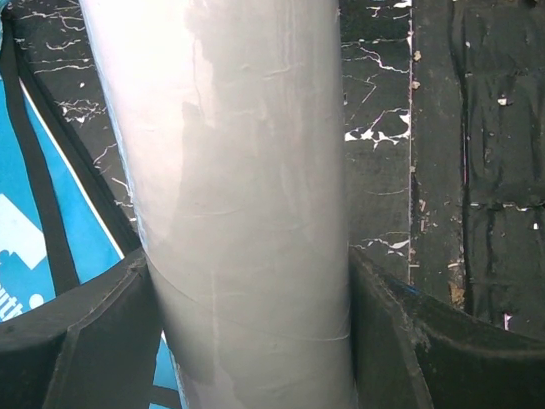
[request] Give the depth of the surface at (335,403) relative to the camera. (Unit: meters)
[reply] 0.119 meters.
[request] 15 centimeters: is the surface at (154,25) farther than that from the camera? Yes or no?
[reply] No.
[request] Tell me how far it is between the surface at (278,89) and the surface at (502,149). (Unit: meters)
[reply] 0.260 meters.
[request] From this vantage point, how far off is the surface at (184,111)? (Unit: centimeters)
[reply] 8.6 centimeters.
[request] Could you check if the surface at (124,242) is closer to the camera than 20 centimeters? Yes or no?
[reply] No.
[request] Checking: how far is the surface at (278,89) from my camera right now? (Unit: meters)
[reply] 0.087 meters.
